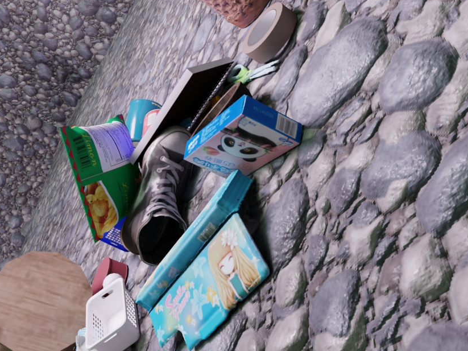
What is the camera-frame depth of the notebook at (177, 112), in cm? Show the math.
Opposite edges: (230, 58), (131, 163)
True size parallel to the image plane ≈ 26.1 cm
Size in the image = sqrt((230 - 131)^2 + (163 - 58)^2) = 144 px
Focal length ≈ 520 px
Depth = focal length * true size / size in the image = 520 * 26.1 / 144 = 94.2 cm
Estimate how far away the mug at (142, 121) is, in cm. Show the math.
Opposite edges: (159, 103), (134, 145)
True size parallel to the image plane ≈ 11.8 cm
Size in the image = sqrt((159 - 134)^2 + (145 - 103)^2) = 49 px
Depth = focal length * true size / size in the image = 520 * 11.8 / 49 = 125.2 cm
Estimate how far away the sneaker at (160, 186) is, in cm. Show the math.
Opposite edges: (183, 127), (144, 261)
True size parallel to the image plane ≈ 23.3 cm
Size in the image = sqrt((183 - 144)^2 + (261 - 127)^2) = 140 px
Depth = focal length * true size / size in the image = 520 * 23.3 / 140 = 86.5 cm
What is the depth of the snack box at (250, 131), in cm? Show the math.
Opposite edges: (184, 158), (302, 125)
True size parallel to the image plane ≈ 16.1 cm
Size in the image = sqrt((302 - 184)^2 + (158 - 125)^2) = 123 px
Depth = focal length * true size / size in the image = 520 * 16.1 / 123 = 68.1 cm
